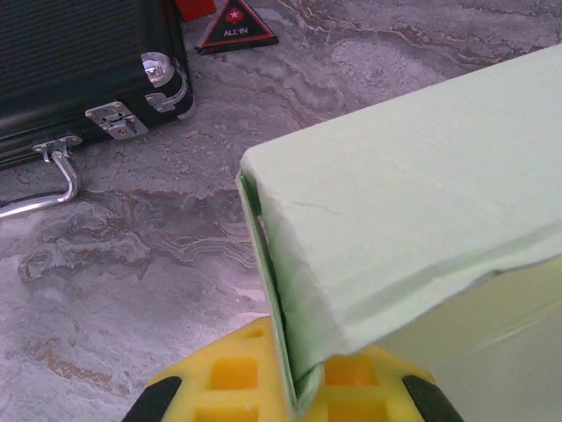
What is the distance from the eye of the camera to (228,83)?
280 mm

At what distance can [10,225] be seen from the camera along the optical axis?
0.884ft

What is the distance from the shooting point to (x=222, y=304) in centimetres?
23.4

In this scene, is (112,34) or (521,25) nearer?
(112,34)

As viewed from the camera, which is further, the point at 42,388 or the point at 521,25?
the point at 521,25

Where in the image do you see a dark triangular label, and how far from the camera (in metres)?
[235,25], 0.285 metres

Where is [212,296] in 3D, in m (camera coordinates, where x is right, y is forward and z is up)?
(-0.050, 0.236, -0.058)

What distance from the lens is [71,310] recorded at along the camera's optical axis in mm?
245

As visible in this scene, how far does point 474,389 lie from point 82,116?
28.4cm

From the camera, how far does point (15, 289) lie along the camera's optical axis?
0.836 ft

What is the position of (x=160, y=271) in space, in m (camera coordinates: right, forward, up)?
(-0.089, 0.245, -0.042)

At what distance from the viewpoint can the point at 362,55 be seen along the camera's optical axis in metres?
0.272

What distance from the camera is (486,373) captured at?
170 millimetres

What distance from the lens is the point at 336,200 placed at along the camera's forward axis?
0.246 ft

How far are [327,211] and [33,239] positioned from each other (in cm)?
28.0

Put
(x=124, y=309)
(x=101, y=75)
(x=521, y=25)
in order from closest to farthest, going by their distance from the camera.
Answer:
(x=101, y=75)
(x=124, y=309)
(x=521, y=25)

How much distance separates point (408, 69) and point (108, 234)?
261 mm

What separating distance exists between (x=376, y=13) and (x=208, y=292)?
0.841 feet
